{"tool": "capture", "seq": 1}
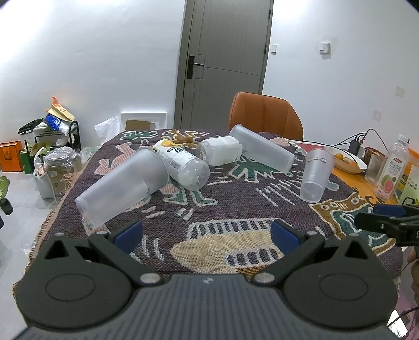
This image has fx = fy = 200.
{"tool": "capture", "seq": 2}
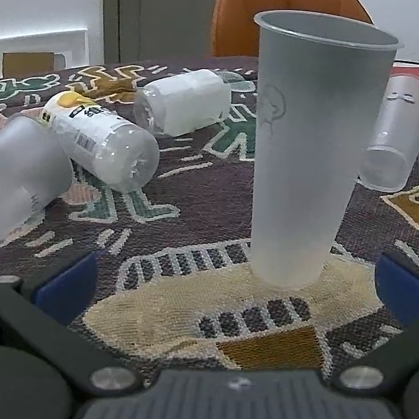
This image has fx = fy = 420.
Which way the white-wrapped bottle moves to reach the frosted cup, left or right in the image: right.
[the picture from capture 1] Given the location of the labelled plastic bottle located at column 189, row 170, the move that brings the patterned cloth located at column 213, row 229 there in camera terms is 4.0 cm left, 9.0 cm up and 6.3 cm forward.
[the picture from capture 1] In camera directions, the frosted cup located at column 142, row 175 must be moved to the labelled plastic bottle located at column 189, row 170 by 7.2 cm right, 0.8 cm up and 5.5 cm forward.
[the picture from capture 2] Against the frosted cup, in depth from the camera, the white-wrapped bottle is farther.
